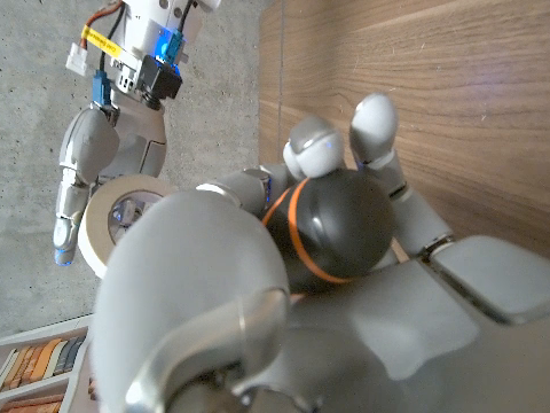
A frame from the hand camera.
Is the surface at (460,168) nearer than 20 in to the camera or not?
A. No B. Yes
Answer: B
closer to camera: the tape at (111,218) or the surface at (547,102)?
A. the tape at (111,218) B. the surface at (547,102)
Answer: B
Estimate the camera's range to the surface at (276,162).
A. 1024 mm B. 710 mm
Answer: B
